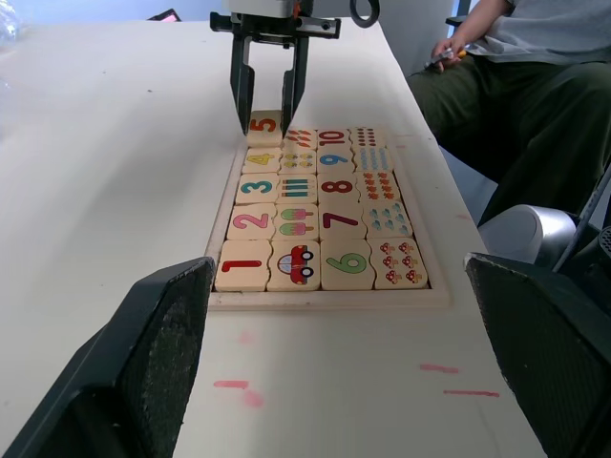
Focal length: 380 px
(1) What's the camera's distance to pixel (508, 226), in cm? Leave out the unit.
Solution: 42.1
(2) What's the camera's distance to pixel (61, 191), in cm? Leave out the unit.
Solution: 28.0
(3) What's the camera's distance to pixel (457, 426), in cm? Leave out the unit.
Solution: 14.6
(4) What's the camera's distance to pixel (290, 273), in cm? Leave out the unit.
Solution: 20.4
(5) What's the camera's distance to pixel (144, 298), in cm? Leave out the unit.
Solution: 6.9
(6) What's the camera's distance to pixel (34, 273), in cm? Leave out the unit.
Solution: 21.5
